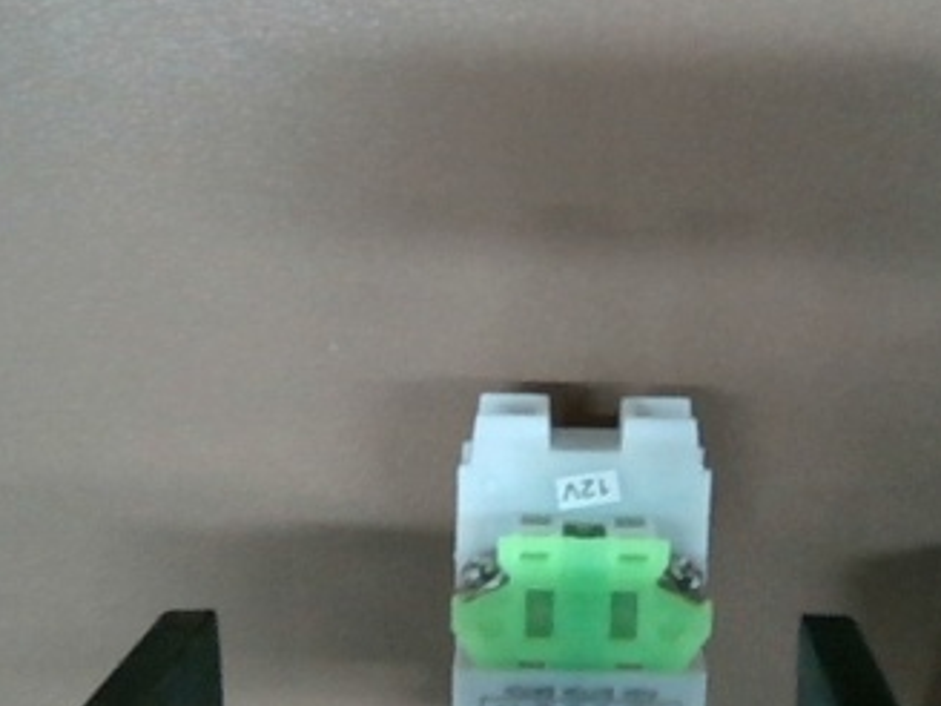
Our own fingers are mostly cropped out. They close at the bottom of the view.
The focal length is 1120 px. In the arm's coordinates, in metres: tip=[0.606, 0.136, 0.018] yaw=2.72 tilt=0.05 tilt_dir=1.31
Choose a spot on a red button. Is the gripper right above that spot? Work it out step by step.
Red button: pixel (575, 672)
Where the gripper would land: (507, 688)
Gap right in the image: about 0.010 m
Gap up in the image: about 0.004 m
Image right, in the arm's axes = (cos(yaw), sin(yaw)) = (cos(2.72), sin(2.72)) = (-0.912, 0.409)
Image up, in the arm's axes = (-sin(yaw), cos(yaw)) = (-0.409, -0.912)
Move = gap right * image right + gap up * image up = 0.010 * (-0.912, 0.409) + 0.004 * (-0.409, -0.912) = (-0.011, 0.000) m
New position = tip + move = (0.606, 0.136) + (-0.011, 0.000) = (0.595, 0.136) m
Distance to move = sqrt((-0.011)^2 + 0.000^2) = 0.011 m
Lined up (within 0.02 m)? 0.011 < 0.02, so yes
